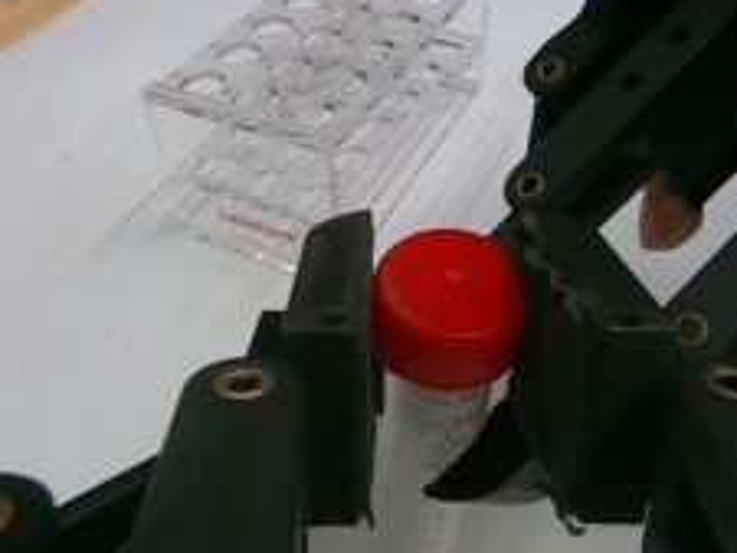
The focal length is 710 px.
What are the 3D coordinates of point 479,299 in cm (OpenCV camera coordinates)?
(1.4, 0.3, 8.7)

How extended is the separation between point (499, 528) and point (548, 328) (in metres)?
0.16

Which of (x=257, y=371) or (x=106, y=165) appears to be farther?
(x=106, y=165)

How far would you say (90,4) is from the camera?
1.495 ft

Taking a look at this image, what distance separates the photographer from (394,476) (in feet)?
0.41

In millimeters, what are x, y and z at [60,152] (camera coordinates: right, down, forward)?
(-153, -62, 354)

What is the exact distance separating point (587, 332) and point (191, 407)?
0.129ft

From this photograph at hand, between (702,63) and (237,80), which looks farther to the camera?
(237,80)

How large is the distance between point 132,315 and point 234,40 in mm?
117

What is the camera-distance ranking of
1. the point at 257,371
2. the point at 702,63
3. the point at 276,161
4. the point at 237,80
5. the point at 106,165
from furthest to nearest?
the point at 106,165 → the point at 276,161 → the point at 237,80 → the point at 702,63 → the point at 257,371

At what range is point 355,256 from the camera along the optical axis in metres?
0.09

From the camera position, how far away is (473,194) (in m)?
0.32

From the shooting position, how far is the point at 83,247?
0.31 metres

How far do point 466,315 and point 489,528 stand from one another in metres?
0.16

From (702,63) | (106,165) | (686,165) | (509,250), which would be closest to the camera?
(509,250)

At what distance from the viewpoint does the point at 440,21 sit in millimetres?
291

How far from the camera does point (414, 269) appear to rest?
8.9 cm

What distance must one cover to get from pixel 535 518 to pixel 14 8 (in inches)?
19.17

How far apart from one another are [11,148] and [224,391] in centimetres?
34.0

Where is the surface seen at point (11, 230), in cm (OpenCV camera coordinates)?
(-15.8, -2.0, 31.7)

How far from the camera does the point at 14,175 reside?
0.34 metres

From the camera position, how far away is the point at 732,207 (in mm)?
309

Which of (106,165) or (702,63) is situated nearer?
(702,63)
